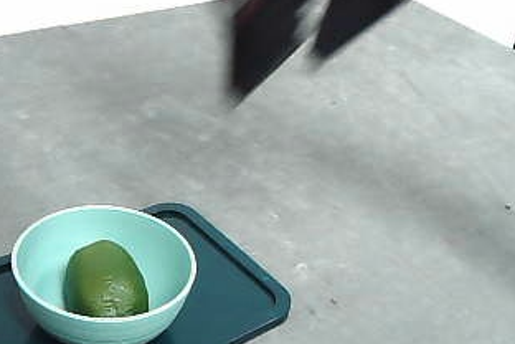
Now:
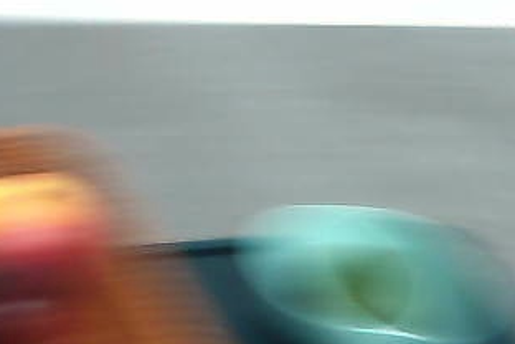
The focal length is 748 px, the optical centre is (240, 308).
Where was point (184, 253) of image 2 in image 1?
out of view
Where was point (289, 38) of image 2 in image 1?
[8, 45]
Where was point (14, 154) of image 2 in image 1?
out of view
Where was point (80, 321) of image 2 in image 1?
out of view
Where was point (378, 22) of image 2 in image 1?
[95, 13]
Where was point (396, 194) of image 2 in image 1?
[138, 177]
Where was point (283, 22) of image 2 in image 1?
out of view
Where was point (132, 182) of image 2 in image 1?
out of view
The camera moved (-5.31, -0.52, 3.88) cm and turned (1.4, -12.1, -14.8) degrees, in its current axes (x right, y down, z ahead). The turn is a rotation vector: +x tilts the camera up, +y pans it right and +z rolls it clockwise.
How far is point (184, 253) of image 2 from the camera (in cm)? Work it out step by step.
Match in image 1: out of view, so can't triangulate
Depth ~ 53.3 cm
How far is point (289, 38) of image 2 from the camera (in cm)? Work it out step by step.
Match in image 1: (8, 45)
Lens distortion: small
Corrected for the turn = (8, 45) rotated by (-1.4, 12.1, 14.8) degrees = (241, 45)
Shift in x = 241 - 289 = -48 px
Pixels from centre = 241 - 240 = 1 px
Depth = (focal length * move right - pixels from centre * move ahead) / shift = (748 * (-5.31) - 1 * 3.88) / (-48) = (-3971.88 - 3.88) / (-48) = -3975.76 / (-48) = 82.8 cm
